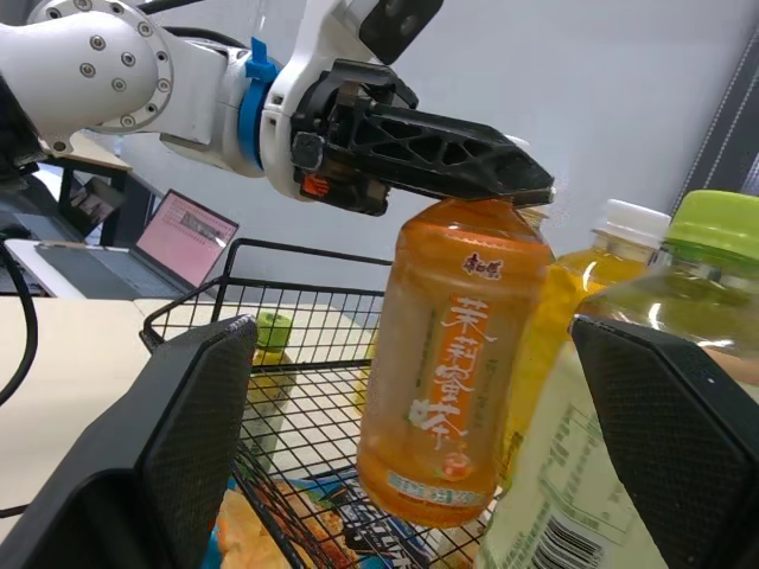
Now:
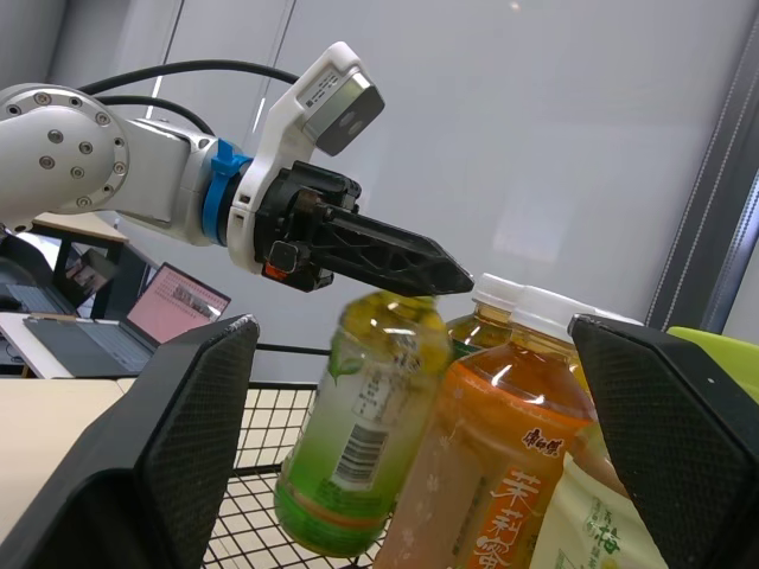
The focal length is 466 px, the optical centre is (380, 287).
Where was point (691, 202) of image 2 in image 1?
[714, 123]
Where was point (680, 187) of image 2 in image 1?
[703, 108]
